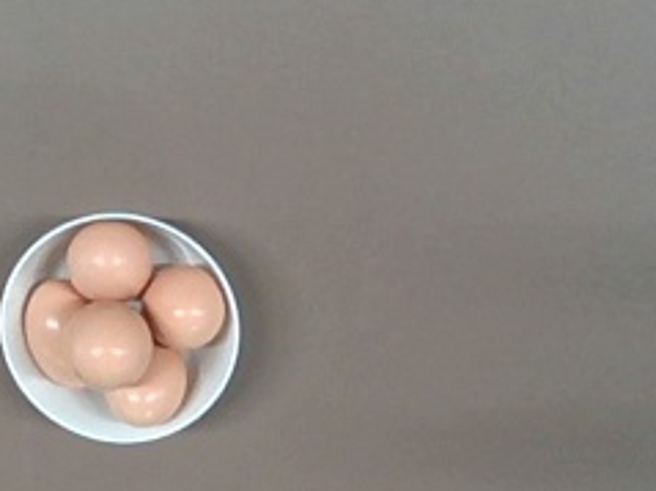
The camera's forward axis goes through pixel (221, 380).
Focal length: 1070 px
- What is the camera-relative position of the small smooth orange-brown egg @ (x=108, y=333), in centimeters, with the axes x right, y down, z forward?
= -5.2, -2.2, 49.4
